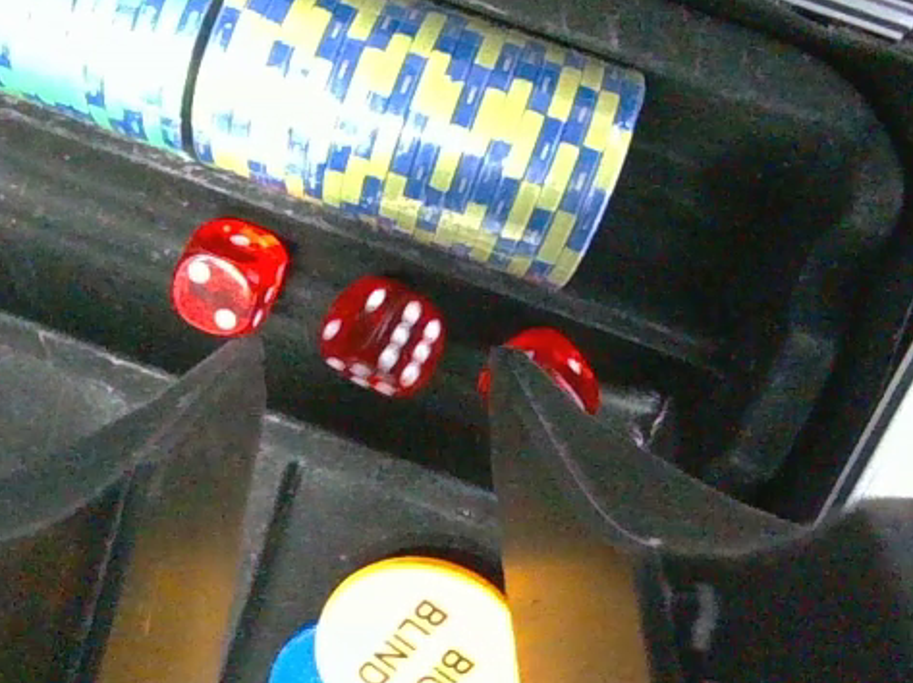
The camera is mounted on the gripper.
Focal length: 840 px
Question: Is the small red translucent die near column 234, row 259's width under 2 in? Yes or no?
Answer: yes

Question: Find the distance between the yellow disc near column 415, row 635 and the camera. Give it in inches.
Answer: About 7.4 in.

